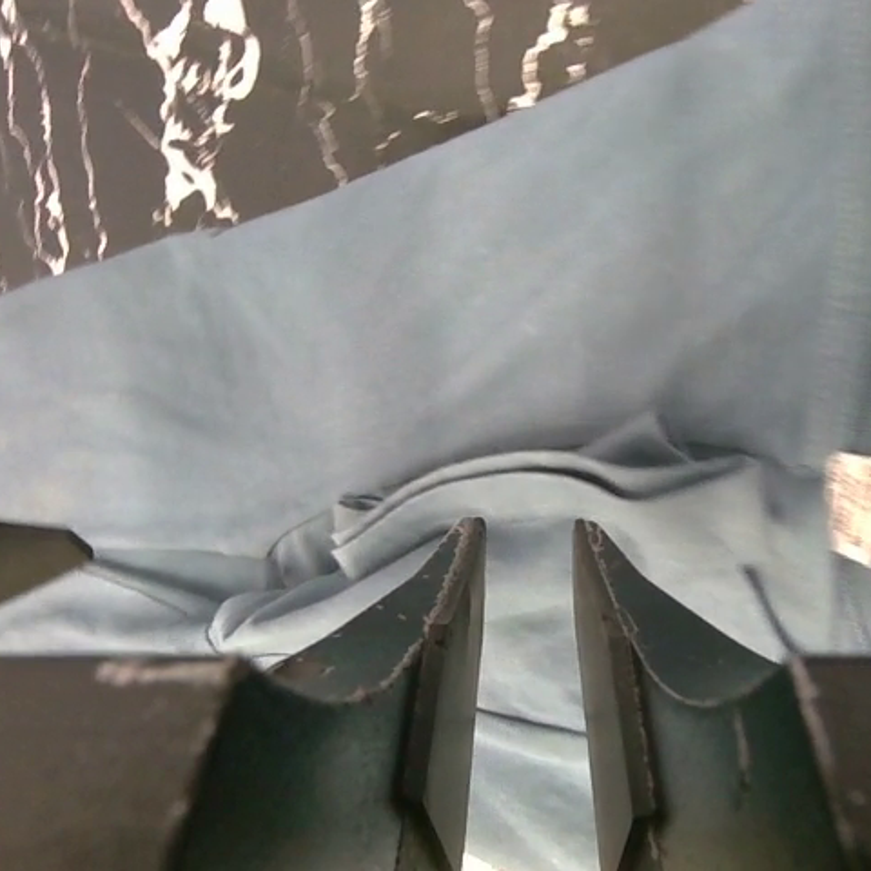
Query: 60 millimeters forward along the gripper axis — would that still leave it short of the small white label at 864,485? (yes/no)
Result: no
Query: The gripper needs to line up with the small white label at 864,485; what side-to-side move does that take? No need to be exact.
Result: Estimate: 9 centimeters right.
